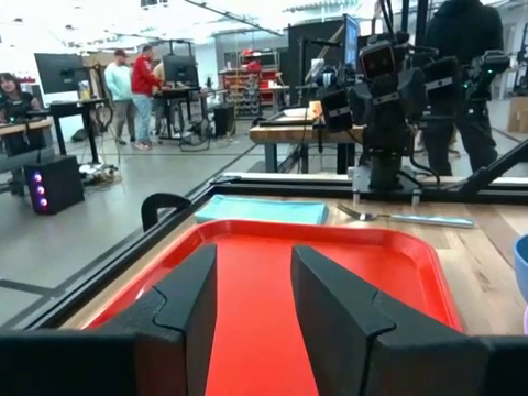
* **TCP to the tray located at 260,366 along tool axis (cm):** 15.5
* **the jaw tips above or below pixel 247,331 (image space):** above
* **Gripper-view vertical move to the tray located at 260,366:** down
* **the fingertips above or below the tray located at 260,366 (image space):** above
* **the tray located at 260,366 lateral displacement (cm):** 2.0 right
